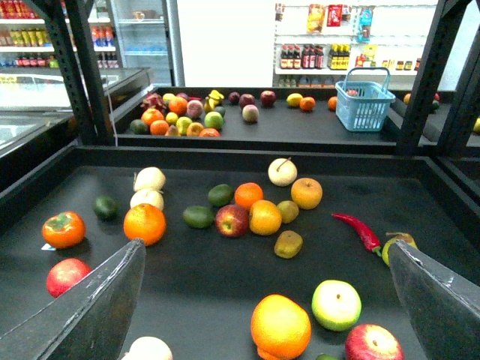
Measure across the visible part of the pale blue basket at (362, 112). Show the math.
True span ≈ 27.1 cm
Opposite edges: (337, 99), (394, 99)
Apparent span = 394 - 337 = 57 px
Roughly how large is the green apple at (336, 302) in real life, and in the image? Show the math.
True span ≈ 8.4 cm
Opposite edges: (336, 280), (336, 331)
Apparent span = 331 - 280 = 51 px
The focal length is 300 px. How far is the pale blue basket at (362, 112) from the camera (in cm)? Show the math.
Depth = focal length × true span / apparent span = 300 × 27.1 / 57 = 142.6 cm
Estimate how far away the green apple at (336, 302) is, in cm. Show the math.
Depth = focal length × true span / apparent span = 300 × 8.4 / 51 = 49.4 cm
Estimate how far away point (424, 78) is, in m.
0.85
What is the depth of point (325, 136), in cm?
136.7
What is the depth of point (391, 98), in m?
1.32
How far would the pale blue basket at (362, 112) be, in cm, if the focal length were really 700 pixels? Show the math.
Depth = focal length × true span / apparent span = 700 × 27.1 / 57 = 332.8 cm
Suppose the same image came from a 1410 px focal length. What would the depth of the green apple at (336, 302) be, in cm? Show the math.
Depth = focal length × true span / apparent span = 1410 × 8.4 / 51 = 232.2 cm
